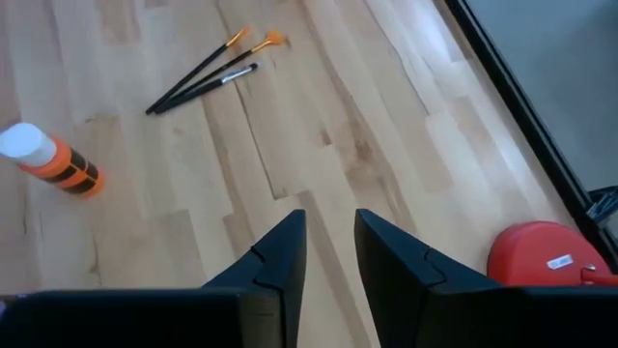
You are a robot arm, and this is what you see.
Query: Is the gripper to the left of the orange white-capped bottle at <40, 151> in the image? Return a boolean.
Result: false
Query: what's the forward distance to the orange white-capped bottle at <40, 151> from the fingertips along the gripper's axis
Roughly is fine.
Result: approximately 0.12 m
